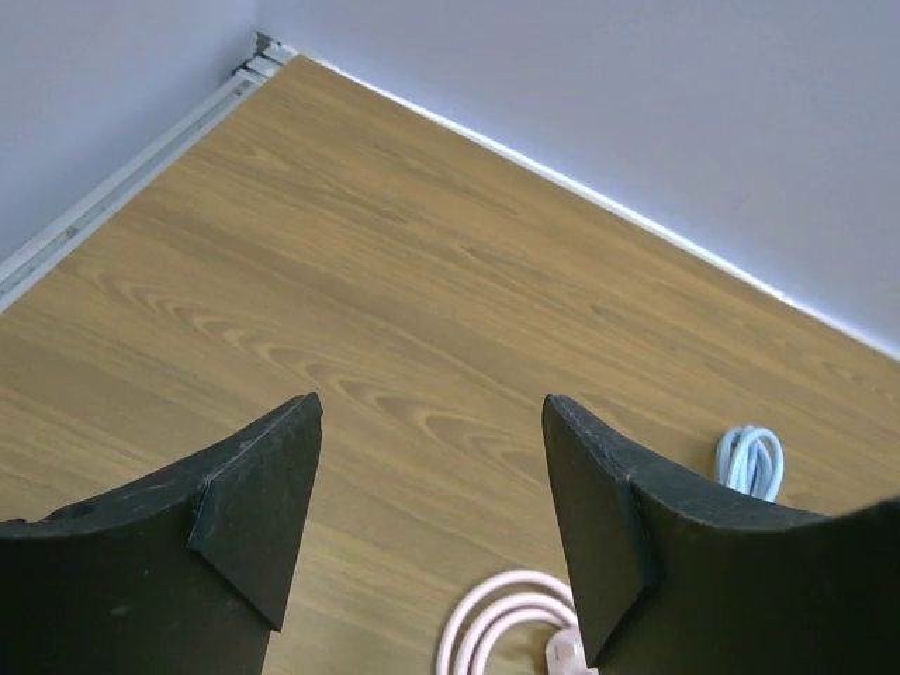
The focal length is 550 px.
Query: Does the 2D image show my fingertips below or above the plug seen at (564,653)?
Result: above
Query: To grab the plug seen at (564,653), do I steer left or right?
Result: right
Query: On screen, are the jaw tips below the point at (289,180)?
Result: yes
